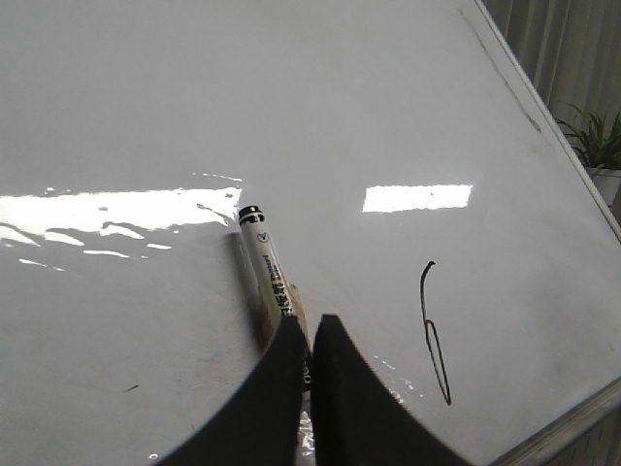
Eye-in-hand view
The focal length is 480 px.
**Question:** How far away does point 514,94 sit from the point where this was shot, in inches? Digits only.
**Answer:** 26.6

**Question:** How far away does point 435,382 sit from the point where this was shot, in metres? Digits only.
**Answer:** 0.336

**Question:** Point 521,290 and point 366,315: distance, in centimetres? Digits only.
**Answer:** 20.0

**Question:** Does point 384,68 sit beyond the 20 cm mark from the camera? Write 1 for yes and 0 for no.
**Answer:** 1

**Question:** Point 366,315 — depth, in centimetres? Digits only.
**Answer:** 33.0

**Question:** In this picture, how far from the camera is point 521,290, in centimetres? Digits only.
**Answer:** 45.1

